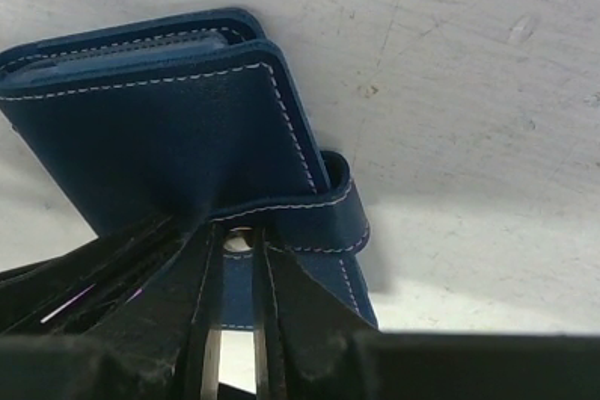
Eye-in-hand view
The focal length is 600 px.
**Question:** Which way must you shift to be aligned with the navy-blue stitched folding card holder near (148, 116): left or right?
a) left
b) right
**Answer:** a)

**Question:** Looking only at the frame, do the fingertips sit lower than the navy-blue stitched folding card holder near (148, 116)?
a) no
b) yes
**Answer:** b)

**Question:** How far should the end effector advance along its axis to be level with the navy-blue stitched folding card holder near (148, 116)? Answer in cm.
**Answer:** 0.8 centimeters

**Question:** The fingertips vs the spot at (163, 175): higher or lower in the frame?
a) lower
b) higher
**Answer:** a)

